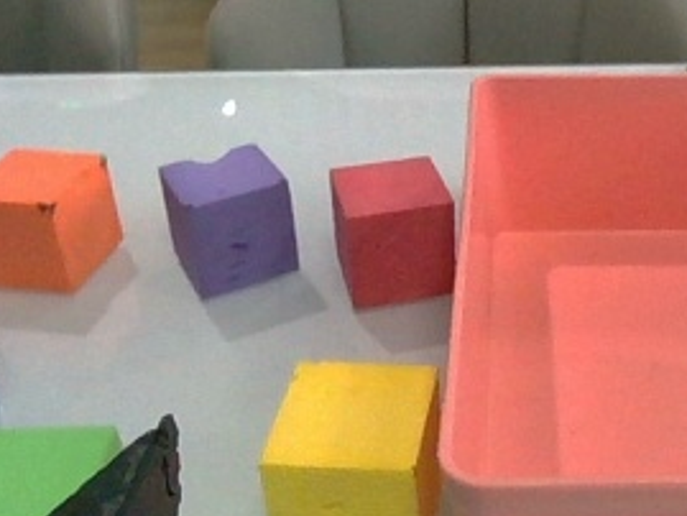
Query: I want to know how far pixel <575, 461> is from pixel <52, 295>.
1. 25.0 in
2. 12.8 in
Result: 2. 12.8 in
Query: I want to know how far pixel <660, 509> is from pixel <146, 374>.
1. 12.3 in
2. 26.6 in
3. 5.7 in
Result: 1. 12.3 in
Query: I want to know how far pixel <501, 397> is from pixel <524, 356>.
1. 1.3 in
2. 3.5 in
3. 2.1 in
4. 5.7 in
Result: 1. 1.3 in
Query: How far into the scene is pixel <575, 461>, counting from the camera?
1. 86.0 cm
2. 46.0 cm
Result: 2. 46.0 cm
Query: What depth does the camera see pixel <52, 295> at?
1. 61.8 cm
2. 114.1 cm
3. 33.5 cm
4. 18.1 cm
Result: 1. 61.8 cm
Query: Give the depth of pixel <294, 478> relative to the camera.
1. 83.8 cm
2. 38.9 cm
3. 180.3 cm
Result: 2. 38.9 cm
